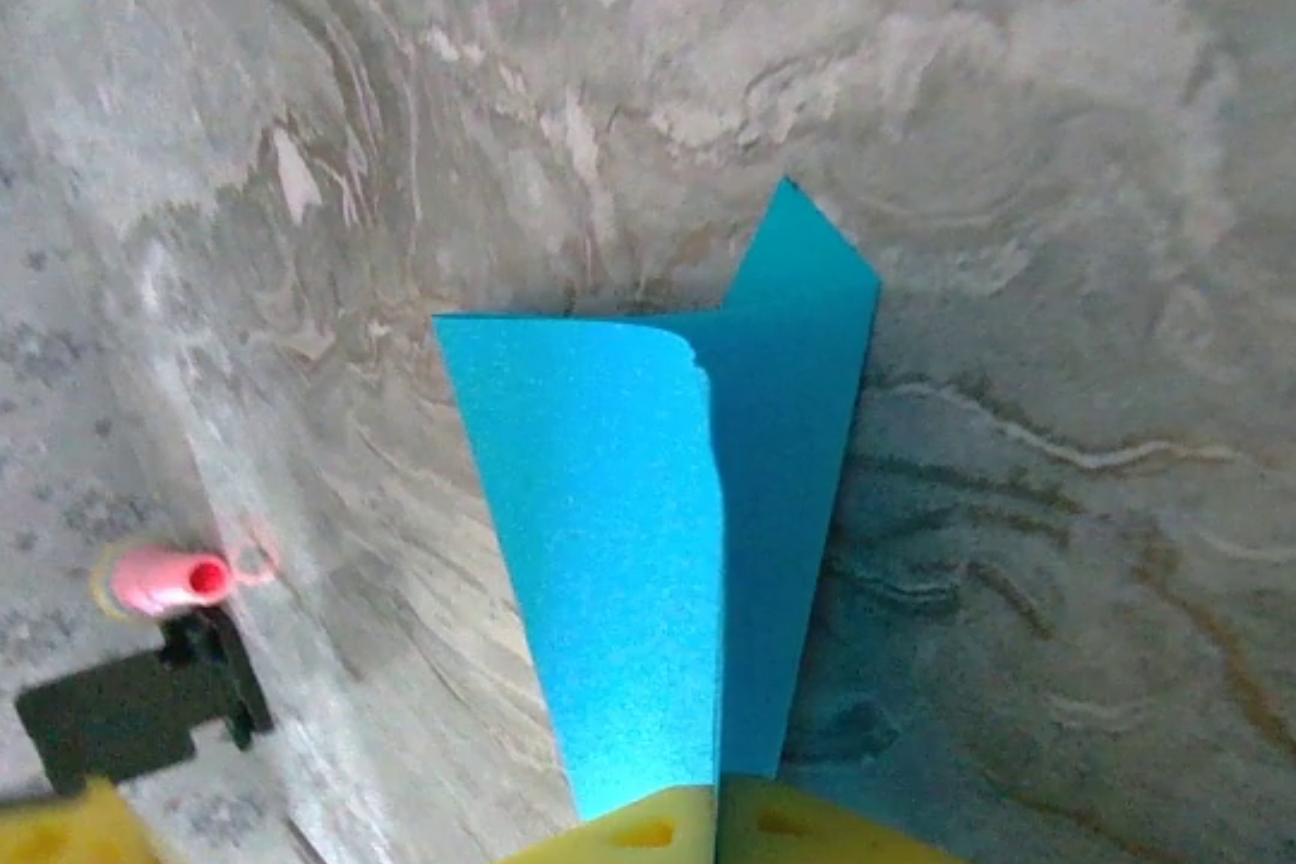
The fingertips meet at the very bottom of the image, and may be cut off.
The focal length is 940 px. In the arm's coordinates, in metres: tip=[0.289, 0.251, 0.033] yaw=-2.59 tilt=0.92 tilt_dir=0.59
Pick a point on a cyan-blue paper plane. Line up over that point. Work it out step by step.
Cyan-blue paper plane: at (661, 454)
Going straight down, the gripper lands at: (840, 750)
Offset right in the picture ≈ -0.021 m
Offset up in the picture ≈ 0.031 m
Picture right, in the arm's axes = (cos(yaw), sin(yaw)) = (cos(-2.59), sin(-2.59)) = (-0.852, -0.524)
Picture up, in the arm's axes = (-sin(yaw), cos(yaw)) = (0.524, -0.852)
Move = offset right * picture right + offset up * picture up = -0.021 * (-0.852, -0.524) + 0.031 * (0.524, -0.852) = (0.034, -0.015) m
New position = tip + move = (0.289, 0.251) + (0.034, -0.015) = (0.323, 0.236) m
Length of the move = sqrt(0.034^2 + (-0.015)^2) = 0.037 m
Lined up before moving (within 0.02 m)? 0.037 >= 0.02, so no
